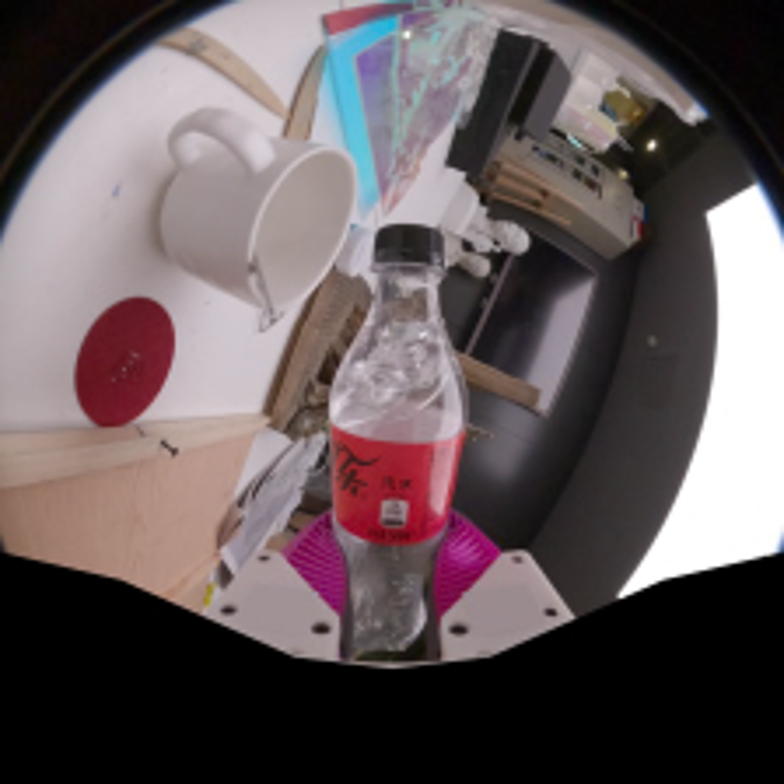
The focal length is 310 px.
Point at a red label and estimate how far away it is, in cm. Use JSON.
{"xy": [383, 491], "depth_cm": 9.6}
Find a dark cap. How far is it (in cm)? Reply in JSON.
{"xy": [404, 243], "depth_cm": 9.7}
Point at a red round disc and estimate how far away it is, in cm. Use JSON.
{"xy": [138, 348], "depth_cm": 13.8}
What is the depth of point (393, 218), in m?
0.520
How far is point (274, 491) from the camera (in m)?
0.609
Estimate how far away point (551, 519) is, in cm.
242.3
